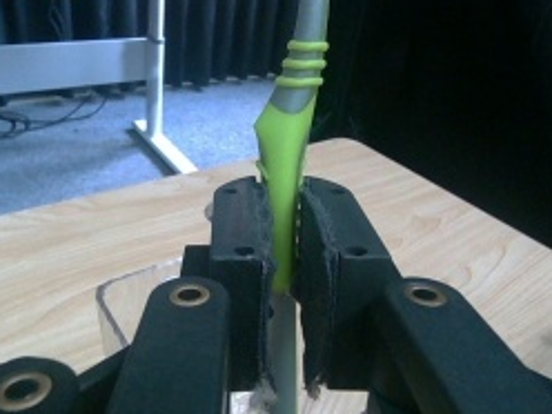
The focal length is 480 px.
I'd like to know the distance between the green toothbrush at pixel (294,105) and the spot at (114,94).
about 2.24 metres
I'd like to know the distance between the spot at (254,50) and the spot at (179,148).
about 0.94 metres
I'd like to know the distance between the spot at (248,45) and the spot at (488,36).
about 1.40 metres
